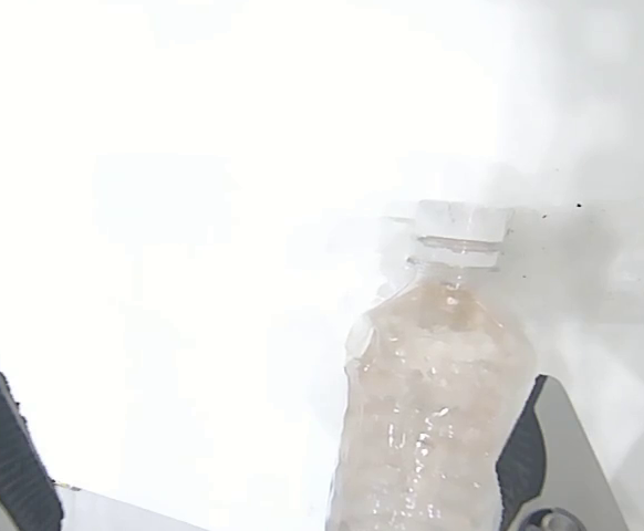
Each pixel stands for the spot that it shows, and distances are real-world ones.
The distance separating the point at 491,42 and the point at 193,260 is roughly 0.146 metres.
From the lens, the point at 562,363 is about 0.220 metres away.
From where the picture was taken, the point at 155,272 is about 0.247 metres away.
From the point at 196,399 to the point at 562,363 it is 0.165 metres.
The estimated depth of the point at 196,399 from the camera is 0.252 metres.
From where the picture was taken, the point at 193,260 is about 0.243 metres away.
